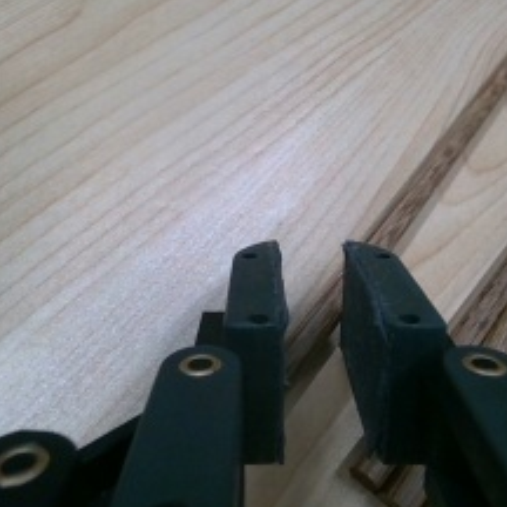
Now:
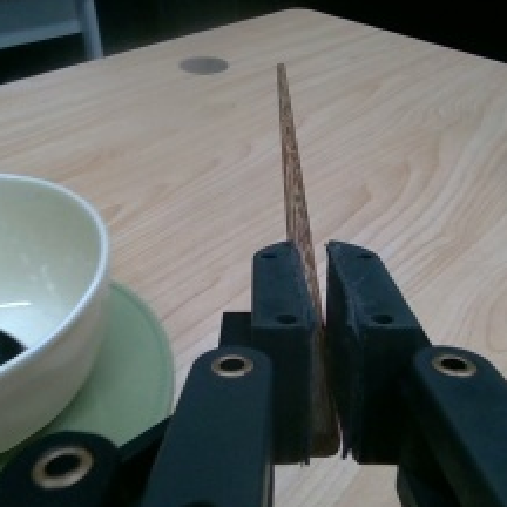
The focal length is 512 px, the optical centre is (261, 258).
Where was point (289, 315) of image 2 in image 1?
on the gripper
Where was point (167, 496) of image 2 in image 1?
on the gripper
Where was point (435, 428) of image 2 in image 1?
on the gripper
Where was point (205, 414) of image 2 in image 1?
on the gripper
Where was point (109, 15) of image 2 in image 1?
out of view
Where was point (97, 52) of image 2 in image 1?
out of view
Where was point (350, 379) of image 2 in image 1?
on the gripper
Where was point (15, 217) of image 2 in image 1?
out of view
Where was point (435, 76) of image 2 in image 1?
out of view
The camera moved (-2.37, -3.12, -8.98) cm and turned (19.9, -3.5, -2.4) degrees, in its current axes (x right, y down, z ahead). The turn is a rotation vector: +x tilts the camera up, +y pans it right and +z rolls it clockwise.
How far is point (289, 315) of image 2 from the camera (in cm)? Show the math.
Same point in image 1: it moves with the camera, so can't triangulate
Depth ≈ 8.2 cm
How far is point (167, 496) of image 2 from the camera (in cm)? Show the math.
Same point in image 1: it moves with the camera, so can't triangulate
Depth ≈ 5.1 cm
